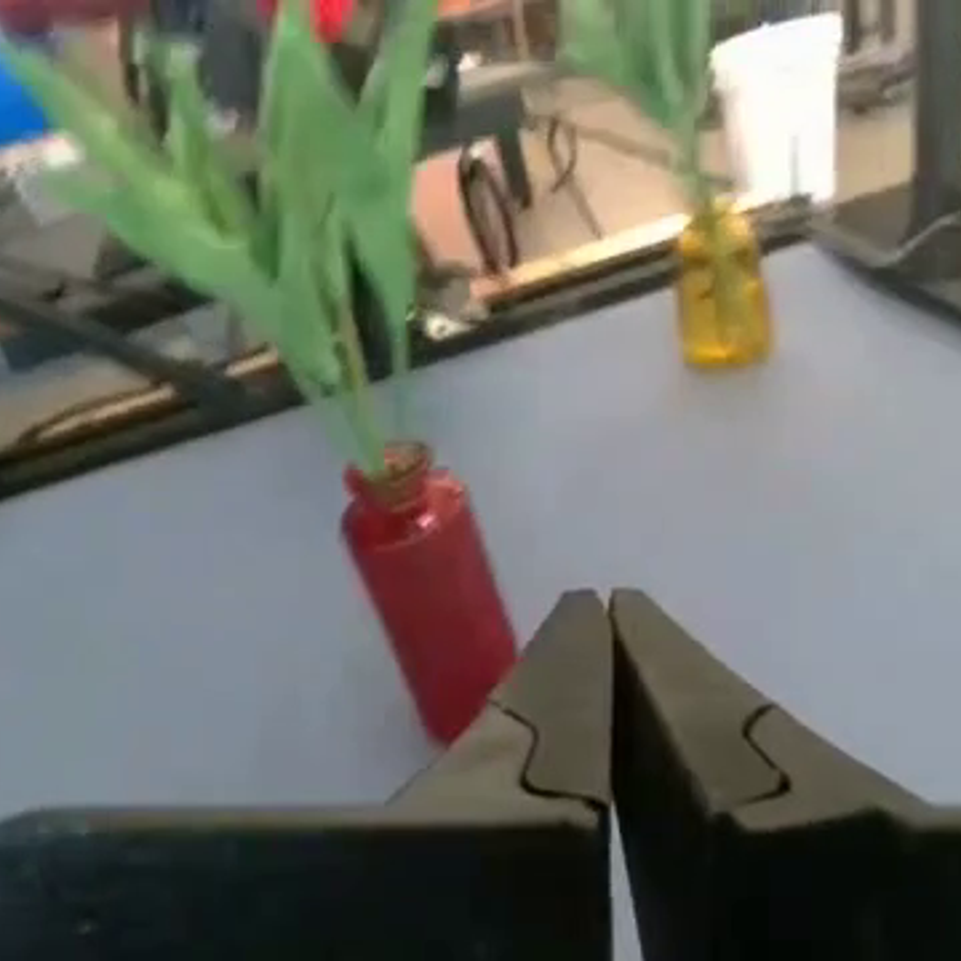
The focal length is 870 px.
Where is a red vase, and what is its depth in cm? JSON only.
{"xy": [409, 521], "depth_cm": 32.6}
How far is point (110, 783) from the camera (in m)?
0.390
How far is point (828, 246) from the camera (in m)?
0.708
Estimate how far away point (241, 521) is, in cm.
56.4
